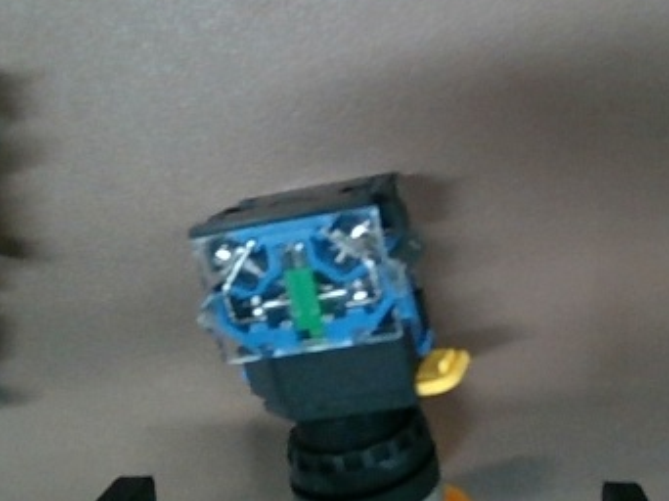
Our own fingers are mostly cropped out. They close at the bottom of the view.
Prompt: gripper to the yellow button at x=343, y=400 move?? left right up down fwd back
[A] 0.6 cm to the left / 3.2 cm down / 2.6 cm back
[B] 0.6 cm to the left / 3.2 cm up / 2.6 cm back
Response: B

